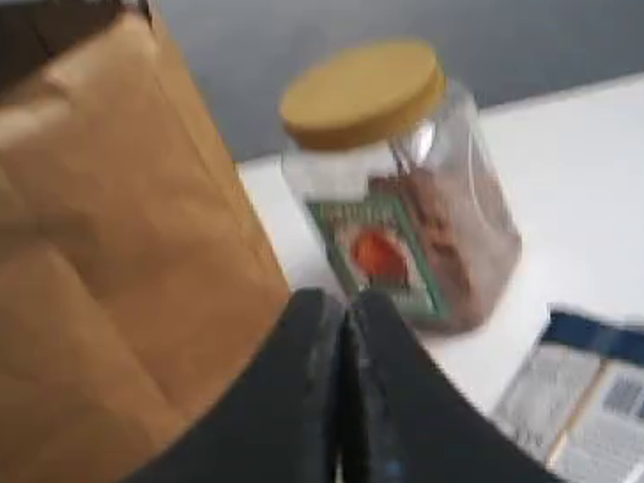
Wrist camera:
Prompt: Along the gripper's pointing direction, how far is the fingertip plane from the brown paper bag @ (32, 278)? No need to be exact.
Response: Around 19cm to go.

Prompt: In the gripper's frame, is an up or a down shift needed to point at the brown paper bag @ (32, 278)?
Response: In gripper coordinates, the vertical direction toward the brown paper bag @ (32, 278) is down.

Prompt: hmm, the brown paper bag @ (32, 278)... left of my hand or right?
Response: Left, that's it.

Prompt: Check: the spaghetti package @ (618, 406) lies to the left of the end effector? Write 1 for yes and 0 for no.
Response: 0

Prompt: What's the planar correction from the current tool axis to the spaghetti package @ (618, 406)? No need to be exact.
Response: The gripper should go 13cm to the right and 18cm down.

